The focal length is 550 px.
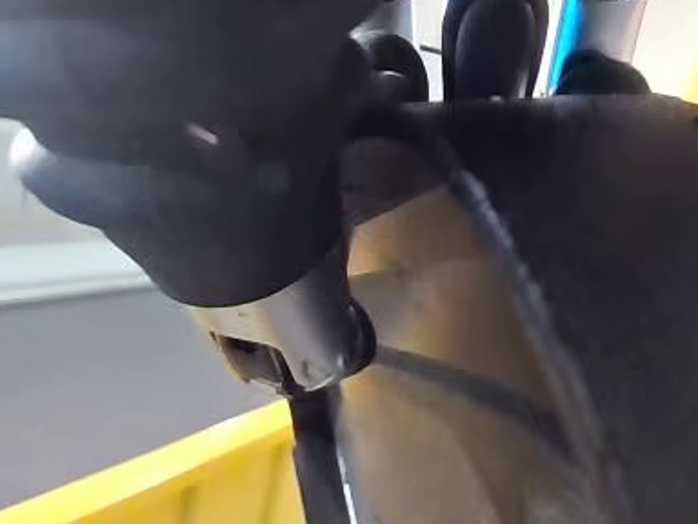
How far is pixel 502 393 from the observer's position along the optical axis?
2.72 inches

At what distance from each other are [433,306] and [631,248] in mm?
27

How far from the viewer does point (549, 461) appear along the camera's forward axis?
67mm

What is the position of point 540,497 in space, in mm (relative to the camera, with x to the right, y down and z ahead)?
(26, 31, 73)

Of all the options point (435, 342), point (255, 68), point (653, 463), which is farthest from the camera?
point (653, 463)

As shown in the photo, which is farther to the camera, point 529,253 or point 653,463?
point 653,463

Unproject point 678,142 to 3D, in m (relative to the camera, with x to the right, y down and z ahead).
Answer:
(0.042, -0.015, 0.066)

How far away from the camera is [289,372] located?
0.286 ft

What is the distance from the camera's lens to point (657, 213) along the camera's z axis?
0.061 metres

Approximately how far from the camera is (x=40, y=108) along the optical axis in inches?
1.99

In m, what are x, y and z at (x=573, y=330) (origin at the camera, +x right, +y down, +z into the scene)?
(0.023, 0.007, 0.055)

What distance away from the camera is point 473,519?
0.085 meters

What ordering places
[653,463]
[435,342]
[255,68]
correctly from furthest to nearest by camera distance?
[653,463], [435,342], [255,68]

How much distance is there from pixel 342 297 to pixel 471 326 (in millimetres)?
19

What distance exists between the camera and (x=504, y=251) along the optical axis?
0.195 ft

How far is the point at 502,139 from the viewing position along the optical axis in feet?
0.218

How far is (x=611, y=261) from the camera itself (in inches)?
2.28

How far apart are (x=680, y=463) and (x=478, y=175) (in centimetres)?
7.5

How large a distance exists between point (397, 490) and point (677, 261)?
0.062m

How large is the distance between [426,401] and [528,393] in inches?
0.88

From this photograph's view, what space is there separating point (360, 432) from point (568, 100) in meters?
0.067

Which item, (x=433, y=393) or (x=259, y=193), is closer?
(x=259, y=193)

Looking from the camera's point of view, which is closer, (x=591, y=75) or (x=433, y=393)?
(x=433, y=393)
